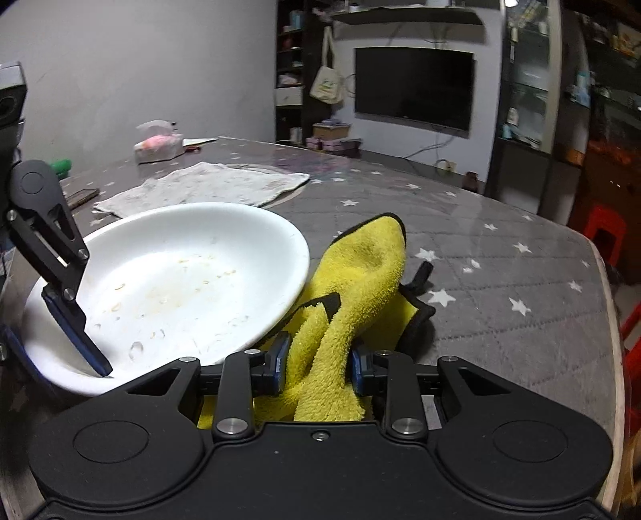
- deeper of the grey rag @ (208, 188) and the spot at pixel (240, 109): the spot at pixel (240, 109)
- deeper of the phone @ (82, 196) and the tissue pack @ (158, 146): the tissue pack
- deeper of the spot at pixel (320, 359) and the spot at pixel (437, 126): the spot at pixel (437, 126)
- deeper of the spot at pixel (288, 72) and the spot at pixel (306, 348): the spot at pixel (288, 72)
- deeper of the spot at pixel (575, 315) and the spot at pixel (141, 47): the spot at pixel (141, 47)
